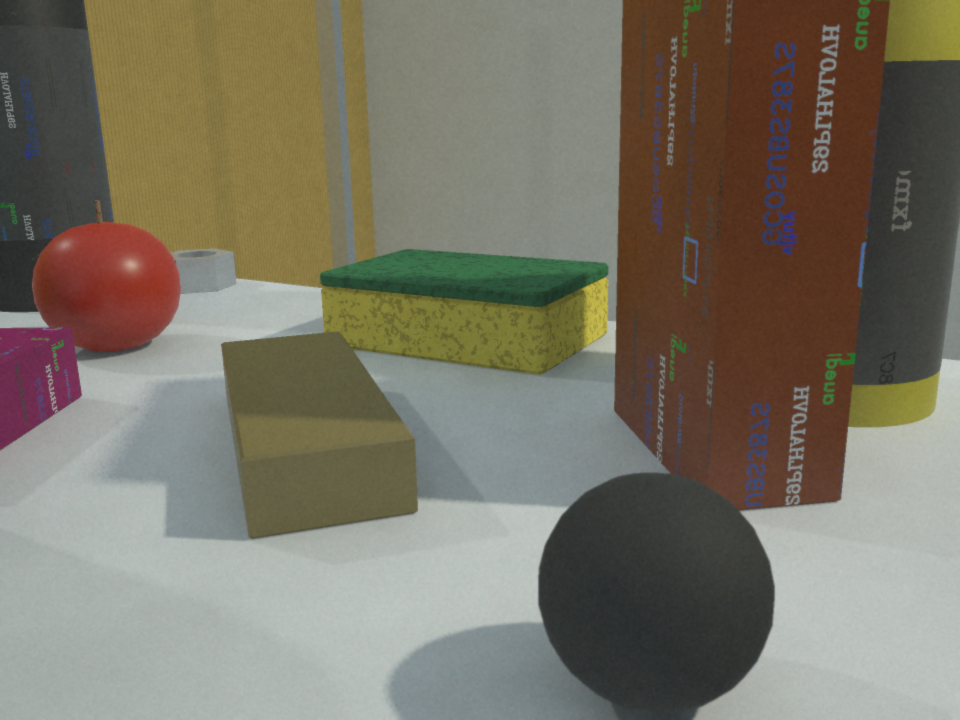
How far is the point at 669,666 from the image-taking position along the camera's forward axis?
0.147 m

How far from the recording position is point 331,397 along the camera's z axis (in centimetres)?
27.3

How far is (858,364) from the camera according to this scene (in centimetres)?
29.7

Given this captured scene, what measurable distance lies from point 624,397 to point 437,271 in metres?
0.130

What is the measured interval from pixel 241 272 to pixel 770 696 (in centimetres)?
402.8

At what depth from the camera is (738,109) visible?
21.4 cm

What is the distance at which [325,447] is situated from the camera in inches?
9.24

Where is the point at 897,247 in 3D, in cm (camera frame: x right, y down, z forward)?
(13.2, -3.6, 28.6)

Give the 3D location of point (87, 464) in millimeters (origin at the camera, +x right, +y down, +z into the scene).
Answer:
(-125, 33, 287)

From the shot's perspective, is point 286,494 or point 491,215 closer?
point 286,494

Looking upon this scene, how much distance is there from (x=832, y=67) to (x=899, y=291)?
0.103m

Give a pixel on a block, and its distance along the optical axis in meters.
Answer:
[314,436], 0.242 meters

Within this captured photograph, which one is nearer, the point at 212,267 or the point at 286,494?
the point at 286,494

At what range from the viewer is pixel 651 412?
28.2cm

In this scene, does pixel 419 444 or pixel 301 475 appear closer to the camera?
pixel 301 475

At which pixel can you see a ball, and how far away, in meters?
(656, 592), 0.146 meters

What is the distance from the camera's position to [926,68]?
0.890ft

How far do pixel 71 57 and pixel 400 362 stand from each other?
26.7 centimetres

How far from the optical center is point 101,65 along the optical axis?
10.922ft
